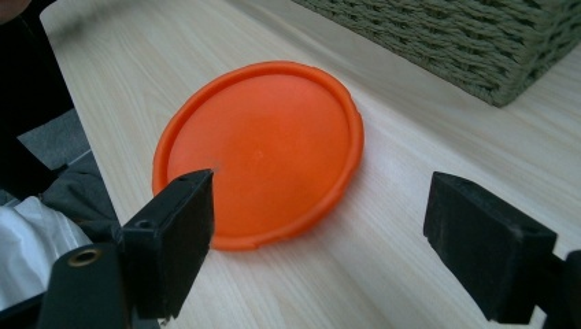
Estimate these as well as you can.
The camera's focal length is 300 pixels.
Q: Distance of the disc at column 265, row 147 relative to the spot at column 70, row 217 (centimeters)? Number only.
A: 29.1
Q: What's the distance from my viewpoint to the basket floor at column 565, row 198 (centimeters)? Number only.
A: Not in the image.
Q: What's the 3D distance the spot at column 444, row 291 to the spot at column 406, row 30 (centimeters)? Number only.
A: 17.1
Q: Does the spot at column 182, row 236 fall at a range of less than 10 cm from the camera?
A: Yes.
